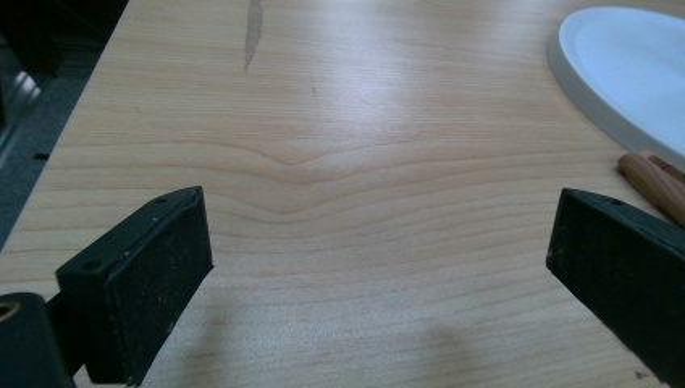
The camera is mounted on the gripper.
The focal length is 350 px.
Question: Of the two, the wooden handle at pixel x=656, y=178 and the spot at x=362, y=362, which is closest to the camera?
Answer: The spot at x=362, y=362

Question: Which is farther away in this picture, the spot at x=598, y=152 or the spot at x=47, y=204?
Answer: The spot at x=598, y=152

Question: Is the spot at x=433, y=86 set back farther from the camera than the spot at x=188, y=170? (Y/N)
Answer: Y

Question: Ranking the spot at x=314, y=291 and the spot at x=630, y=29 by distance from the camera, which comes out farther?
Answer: The spot at x=630, y=29

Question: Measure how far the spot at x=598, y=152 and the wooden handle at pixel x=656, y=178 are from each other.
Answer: 0.029 m

